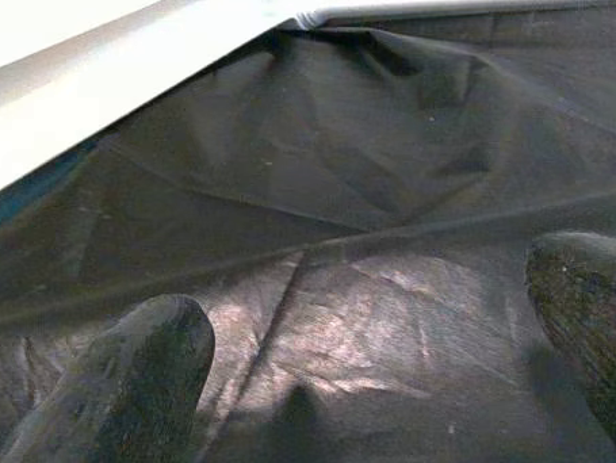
Input: Who's closer to the camera, pixel [266, 364] or pixel [329, 259]?
Output: pixel [266, 364]
Input: How far does the camera sit from pixel [91, 257]? Measure in cm. Just the number.
Output: 20.9
Input: Which of pixel [214, 217] and pixel [152, 60] is at the greater distance from the camera?
Output: pixel [152, 60]
Input: Tell me the distance from the camera to pixel [390, 225]. Measure in cm. Just the number.
Output: 20.9
Input: Depth reading at pixel [339, 247]? Measure in cm. Just the number.
Output: 19.9
Input: Can you measure pixel [152, 60] to pixel [390, 225]? Measure in cm. Just the number.
Output: 20.7
